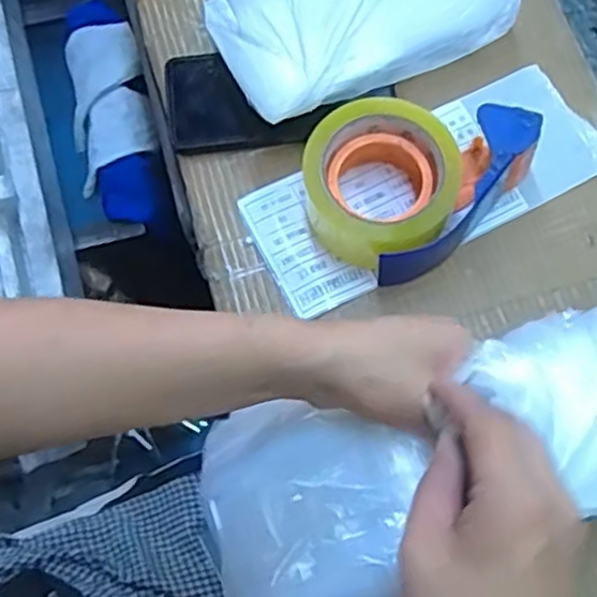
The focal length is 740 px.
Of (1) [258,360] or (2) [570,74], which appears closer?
(1) [258,360]

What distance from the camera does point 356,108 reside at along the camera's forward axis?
49.0cm

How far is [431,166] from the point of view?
1.616 feet

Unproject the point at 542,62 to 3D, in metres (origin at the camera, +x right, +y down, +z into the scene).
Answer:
(0.191, -0.184, 0.558)

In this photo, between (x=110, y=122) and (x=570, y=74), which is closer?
(x=570, y=74)

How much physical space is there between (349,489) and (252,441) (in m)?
0.069

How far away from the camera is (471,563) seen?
28.0 cm

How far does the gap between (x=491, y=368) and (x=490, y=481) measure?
103 mm

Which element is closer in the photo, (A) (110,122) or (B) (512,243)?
(B) (512,243)

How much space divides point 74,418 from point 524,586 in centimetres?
22.3

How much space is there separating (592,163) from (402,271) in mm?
172

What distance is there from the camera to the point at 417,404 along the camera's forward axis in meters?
0.367

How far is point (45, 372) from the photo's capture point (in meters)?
0.361

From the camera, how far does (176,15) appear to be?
23.39 inches

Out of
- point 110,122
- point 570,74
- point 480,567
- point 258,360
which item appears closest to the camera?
point 480,567

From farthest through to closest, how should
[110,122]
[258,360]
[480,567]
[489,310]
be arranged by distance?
[110,122] → [489,310] → [258,360] → [480,567]

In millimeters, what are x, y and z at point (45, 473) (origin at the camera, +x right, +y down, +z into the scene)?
(-335, 234, 1053)

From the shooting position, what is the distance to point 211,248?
1.730 ft

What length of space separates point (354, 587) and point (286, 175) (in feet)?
0.925

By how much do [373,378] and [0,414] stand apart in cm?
17.4

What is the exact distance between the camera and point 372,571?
1.264 ft

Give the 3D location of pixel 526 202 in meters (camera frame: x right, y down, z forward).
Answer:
(0.165, -0.070, 0.519)

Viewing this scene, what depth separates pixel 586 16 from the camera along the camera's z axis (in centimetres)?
57.0
